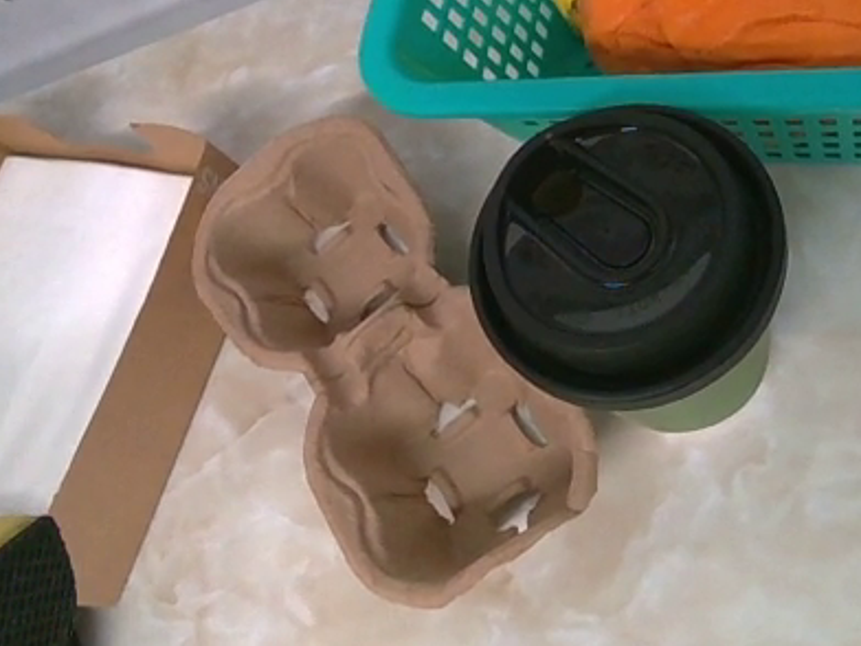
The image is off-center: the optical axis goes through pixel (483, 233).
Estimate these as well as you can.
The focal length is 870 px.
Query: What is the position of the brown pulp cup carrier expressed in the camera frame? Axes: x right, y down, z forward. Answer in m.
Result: (-0.017, 0.091, 0.348)
